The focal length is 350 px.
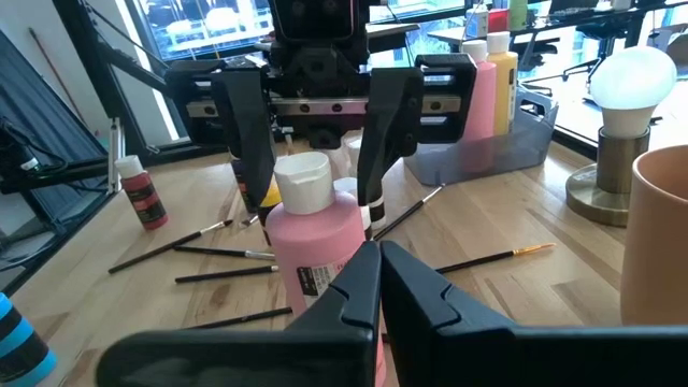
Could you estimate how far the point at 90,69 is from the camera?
621mm

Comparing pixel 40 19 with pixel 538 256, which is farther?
pixel 40 19

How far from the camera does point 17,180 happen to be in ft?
2.30

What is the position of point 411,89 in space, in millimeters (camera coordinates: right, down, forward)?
(32, -58, 192)

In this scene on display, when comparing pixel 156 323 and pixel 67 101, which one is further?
pixel 67 101

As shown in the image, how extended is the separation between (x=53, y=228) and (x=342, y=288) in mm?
3380

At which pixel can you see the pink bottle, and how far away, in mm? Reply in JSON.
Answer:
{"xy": [317, 242], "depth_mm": 163}

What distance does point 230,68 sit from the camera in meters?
0.20

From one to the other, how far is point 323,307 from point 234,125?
16.8 cm

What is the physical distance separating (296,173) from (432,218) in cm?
27.1

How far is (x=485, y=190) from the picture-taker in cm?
43.7

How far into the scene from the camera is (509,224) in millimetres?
372

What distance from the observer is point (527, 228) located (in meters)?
0.36

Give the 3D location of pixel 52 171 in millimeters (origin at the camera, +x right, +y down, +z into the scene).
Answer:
(-631, -51, 727)

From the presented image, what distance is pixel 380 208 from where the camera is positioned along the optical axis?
390 millimetres

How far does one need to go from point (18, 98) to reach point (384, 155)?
325.9 centimetres

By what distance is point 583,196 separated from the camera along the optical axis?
1.196 ft

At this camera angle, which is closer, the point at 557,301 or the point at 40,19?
the point at 557,301
